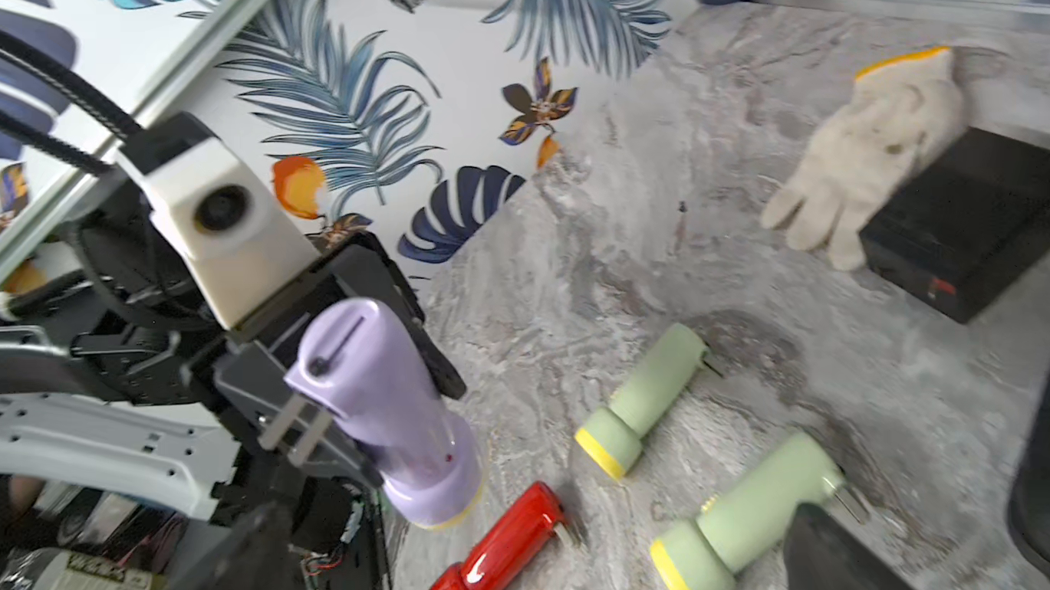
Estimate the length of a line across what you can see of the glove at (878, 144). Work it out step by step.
Physical span ≈ 20.1 cm
Edge pixels: (801, 249), (949, 49)
Span in the image = √((949 - 801)² + (249 - 49)²) = 249 px
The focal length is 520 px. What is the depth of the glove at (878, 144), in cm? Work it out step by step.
Depth = focal length · physical span / span in the image = 520 · 20.1 / 249 = 42.0 cm
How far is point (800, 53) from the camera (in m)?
0.566
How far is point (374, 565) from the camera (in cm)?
50.0
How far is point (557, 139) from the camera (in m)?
0.819
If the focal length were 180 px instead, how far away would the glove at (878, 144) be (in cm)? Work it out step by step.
Depth = focal length · physical span / span in the image = 180 · 20.1 / 249 = 14.5 cm
